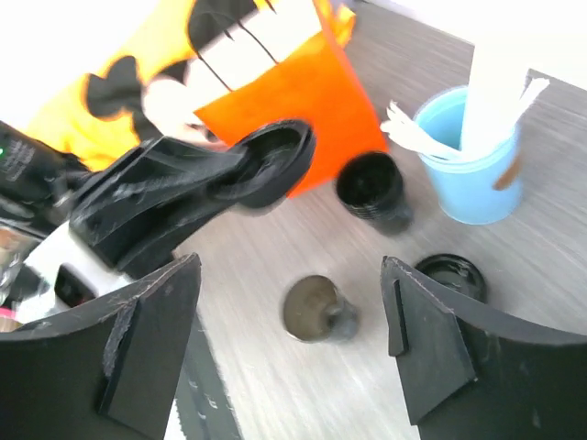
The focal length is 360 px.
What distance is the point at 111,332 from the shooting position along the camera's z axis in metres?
0.077

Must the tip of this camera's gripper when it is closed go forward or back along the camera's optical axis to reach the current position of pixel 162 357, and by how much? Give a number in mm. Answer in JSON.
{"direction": "back", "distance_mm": 43}

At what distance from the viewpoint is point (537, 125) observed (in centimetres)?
51.4

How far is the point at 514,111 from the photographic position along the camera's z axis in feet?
1.231

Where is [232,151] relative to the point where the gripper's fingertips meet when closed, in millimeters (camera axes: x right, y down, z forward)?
(-45, -70, 128)

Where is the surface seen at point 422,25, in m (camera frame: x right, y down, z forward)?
(0.259, -0.396, 0.724)

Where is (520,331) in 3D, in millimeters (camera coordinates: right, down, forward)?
(44, 22, 69)

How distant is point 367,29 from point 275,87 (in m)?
0.459

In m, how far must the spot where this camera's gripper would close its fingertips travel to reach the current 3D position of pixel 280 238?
0.519

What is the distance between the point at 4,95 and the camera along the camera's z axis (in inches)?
28.16

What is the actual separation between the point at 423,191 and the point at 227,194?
0.395 metres

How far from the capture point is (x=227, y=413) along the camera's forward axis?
0.565m

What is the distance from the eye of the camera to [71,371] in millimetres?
64

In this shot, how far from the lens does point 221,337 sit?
0.638 m

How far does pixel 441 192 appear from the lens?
18.53 inches

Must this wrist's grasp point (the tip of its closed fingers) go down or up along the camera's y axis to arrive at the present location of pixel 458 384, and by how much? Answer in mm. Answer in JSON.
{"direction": "down", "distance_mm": 18}

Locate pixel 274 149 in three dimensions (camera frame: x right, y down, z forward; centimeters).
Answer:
(-1.6, -5.4, 27.8)

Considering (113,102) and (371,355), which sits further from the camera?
(113,102)

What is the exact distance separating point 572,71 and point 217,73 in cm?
53.2

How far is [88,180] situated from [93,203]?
0.194 ft

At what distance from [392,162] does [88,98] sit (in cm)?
61.4

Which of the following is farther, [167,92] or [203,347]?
[167,92]

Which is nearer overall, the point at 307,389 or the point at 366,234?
the point at 307,389

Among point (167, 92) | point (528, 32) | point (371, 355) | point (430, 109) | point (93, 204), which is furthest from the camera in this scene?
point (167, 92)

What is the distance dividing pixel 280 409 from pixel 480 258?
0.356 metres

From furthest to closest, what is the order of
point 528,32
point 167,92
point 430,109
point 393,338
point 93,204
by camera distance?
point 167,92 → point 528,32 → point 430,109 → point 93,204 → point 393,338

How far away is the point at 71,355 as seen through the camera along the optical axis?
2.50 inches
